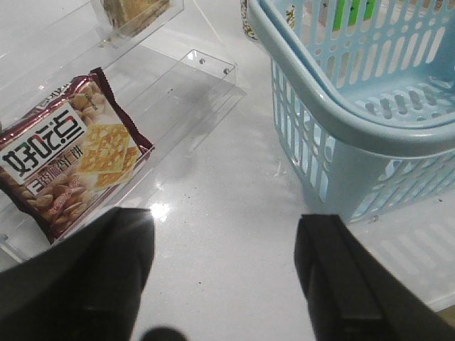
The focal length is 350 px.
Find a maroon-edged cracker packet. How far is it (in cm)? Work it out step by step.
Position in the image: (67, 159)
Endpoints: (10, 197), (127, 115)
Apparent span = √((127 − 10)² + (197 − 115)²) = 143 px
Actual span ≈ 13.9 cm
Distance from the camera = focal length × actual span ÷ apparent span = 350 × 13.9 ÷ 143 = 34.0 cm
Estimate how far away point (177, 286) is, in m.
0.34
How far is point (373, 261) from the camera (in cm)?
8.7
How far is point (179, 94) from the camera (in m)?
0.51
